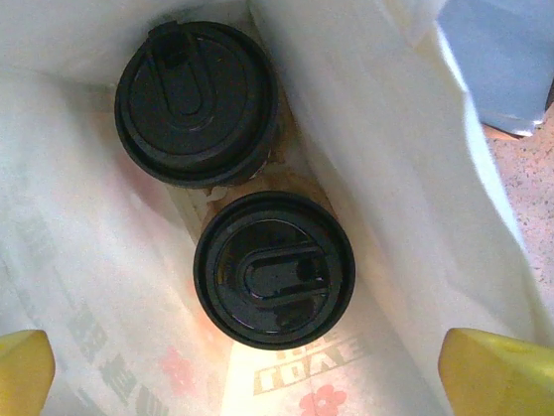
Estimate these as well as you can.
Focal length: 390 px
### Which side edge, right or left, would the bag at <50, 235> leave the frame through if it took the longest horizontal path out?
right

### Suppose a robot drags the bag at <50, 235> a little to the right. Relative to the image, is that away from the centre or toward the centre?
toward the centre

